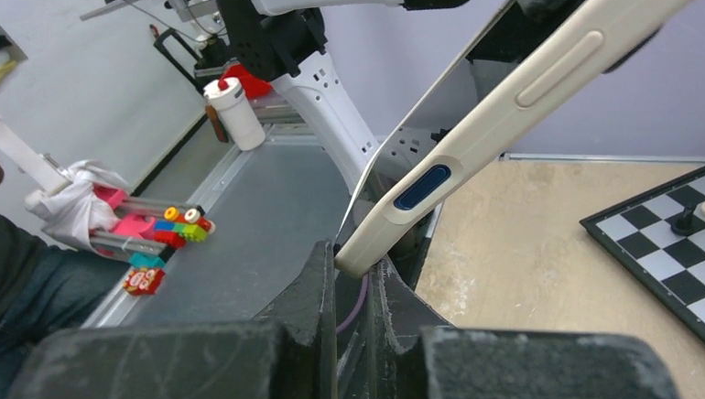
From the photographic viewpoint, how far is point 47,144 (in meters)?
2.16

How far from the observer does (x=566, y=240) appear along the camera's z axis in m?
0.56

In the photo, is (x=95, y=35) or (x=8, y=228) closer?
(x=8, y=228)

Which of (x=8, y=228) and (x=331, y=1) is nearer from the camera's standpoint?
(x=331, y=1)

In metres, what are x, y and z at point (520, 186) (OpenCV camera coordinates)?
(0.282, -0.022, 0.663)

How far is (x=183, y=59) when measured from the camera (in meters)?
2.01

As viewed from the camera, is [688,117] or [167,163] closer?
[688,117]

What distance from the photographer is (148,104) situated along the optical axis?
267.8 centimetres

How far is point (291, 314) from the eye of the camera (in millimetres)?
83

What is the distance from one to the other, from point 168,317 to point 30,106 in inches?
80.78

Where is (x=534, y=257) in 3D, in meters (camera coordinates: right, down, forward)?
(0.260, 0.083, 0.563)

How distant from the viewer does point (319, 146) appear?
921 millimetres

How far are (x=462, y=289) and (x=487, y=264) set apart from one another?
54 mm

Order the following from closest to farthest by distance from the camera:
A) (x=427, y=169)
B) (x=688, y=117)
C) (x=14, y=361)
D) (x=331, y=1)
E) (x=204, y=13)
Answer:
(x=427, y=169) → (x=331, y=1) → (x=688, y=117) → (x=14, y=361) → (x=204, y=13)

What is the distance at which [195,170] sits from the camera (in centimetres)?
266.6

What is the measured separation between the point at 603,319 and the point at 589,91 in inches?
14.43

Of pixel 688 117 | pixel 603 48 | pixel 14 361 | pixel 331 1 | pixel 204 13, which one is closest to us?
pixel 603 48

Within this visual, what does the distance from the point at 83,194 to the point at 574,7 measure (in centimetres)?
104.4

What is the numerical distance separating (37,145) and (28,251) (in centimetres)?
153.9

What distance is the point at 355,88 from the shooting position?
82.0cm

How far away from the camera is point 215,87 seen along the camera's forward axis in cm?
92.9

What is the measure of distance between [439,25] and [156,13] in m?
2.49

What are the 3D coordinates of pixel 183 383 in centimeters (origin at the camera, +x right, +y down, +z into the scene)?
(-1.4, 1.5, 3.2)
